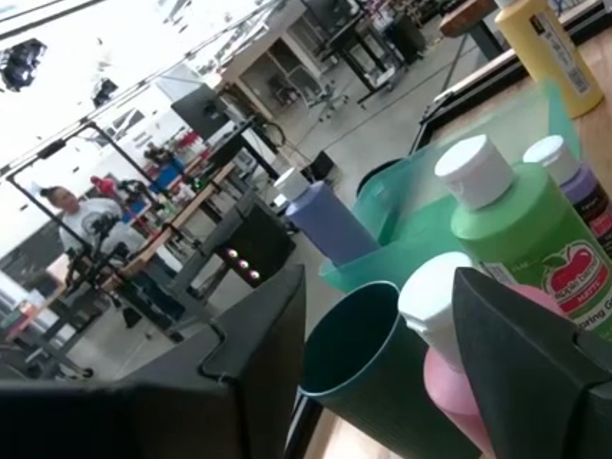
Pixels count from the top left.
Tell me if the pink bottle at (423, 304) is on the left or right side of the fingertips as seen in the image.
Right

Quick one: is the gripper right or left of the green bottle at (519, 228) in the frame?
Left

in the photo, does the pink bottle at (423, 304) have to go down or up to get to the green bottle at (519, 228)?
Up

